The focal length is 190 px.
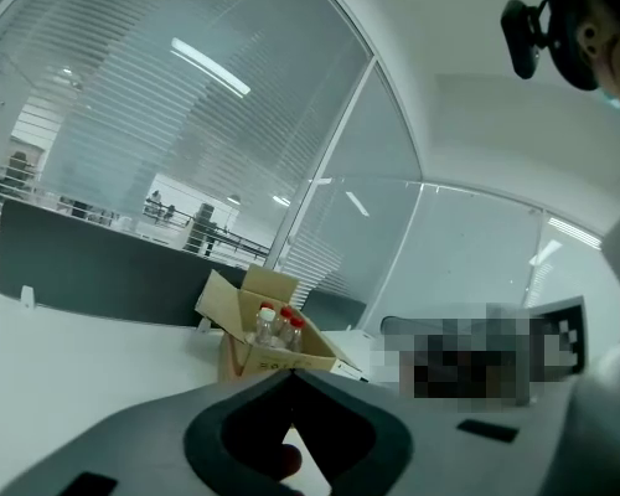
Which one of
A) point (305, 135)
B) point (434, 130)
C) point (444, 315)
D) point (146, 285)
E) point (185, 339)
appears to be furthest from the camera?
point (434, 130)

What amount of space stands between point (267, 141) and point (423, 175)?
1.760m

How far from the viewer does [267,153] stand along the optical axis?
632 millimetres

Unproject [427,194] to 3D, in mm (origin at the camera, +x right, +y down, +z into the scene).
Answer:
(1172, -562, 1746)

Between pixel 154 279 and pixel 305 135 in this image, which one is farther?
pixel 305 135

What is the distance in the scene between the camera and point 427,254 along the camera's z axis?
5.159ft

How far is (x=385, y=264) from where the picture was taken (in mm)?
1614

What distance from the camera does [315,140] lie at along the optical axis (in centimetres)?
76.0

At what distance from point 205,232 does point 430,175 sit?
2055mm

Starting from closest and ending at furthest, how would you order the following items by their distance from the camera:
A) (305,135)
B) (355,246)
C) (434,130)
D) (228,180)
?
(228,180)
(305,135)
(355,246)
(434,130)

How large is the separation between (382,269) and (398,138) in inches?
41.59

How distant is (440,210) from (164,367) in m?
2.155

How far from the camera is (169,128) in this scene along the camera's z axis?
1.325 ft

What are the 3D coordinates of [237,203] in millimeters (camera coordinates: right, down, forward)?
(-244, -156, 609)

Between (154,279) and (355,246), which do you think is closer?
(154,279)

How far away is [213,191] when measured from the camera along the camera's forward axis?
0.544 m

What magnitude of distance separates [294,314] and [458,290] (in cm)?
148.3

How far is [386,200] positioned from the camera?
1.317m

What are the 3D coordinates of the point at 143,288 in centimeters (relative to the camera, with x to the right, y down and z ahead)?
(-45.3, 9.7, 38.7)

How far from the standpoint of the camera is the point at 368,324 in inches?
64.82

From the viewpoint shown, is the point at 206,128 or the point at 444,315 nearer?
the point at 206,128

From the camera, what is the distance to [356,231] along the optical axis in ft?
3.716

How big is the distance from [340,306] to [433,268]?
96.3 centimetres
